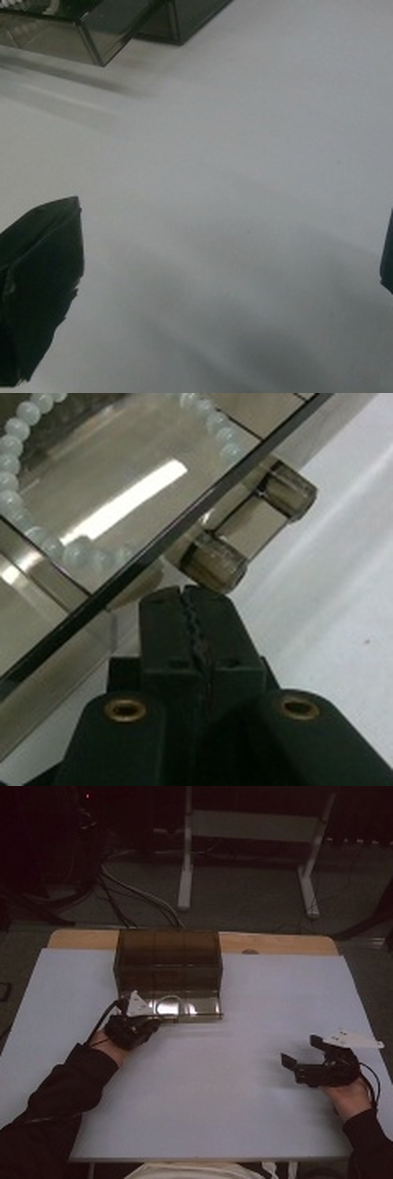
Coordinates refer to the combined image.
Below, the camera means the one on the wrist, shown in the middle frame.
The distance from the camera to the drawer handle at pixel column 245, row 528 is 9.8 centimeters.
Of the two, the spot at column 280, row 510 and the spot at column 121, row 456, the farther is the spot at column 121, row 456.
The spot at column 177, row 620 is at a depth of 8.8 centimeters.
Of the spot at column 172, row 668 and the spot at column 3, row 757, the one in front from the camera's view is the spot at column 172, row 668.
